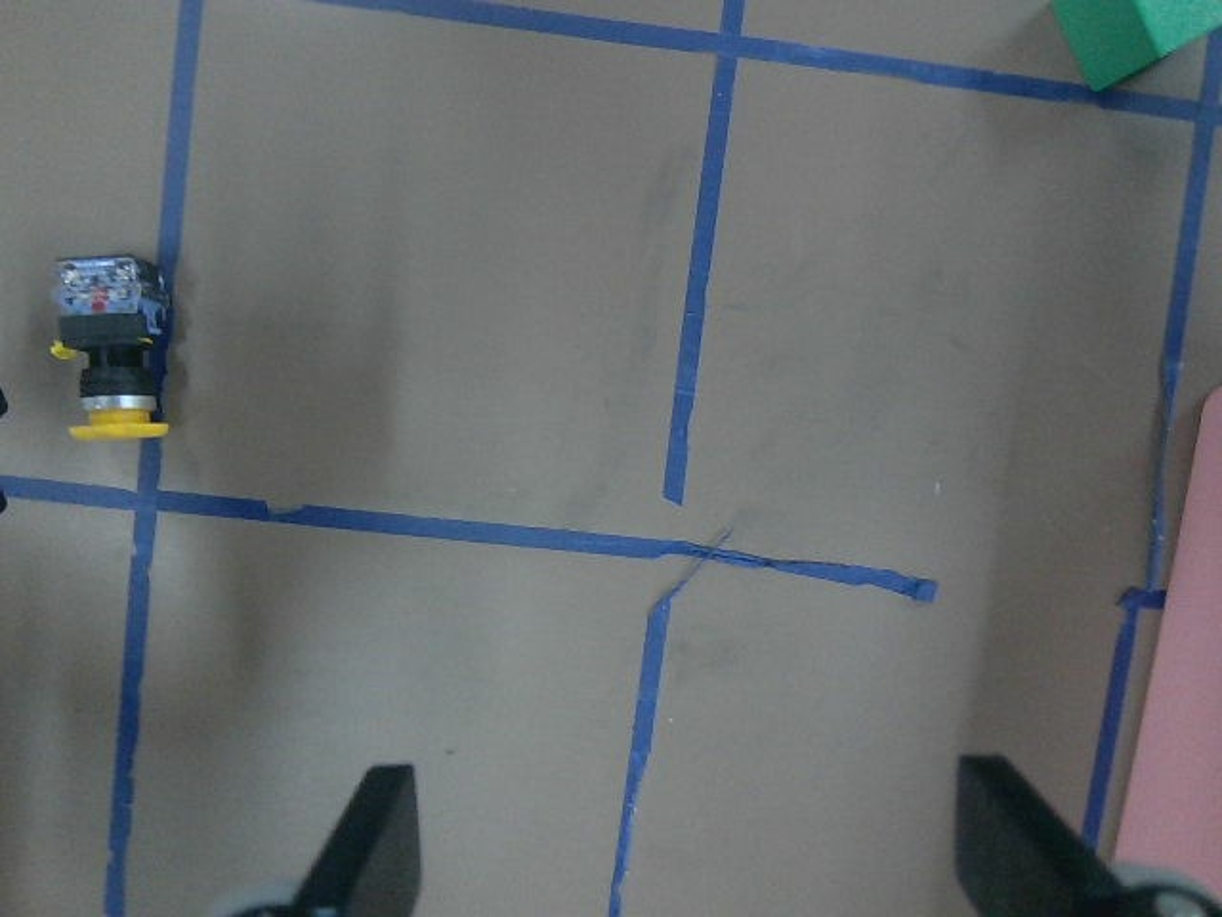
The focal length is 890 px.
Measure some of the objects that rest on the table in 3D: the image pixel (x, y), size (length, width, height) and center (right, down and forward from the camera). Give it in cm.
- black and yellow toy: [113, 310]; [7.5, 4.2, 3.0]; [-21.5, -4.8, 38.9] cm

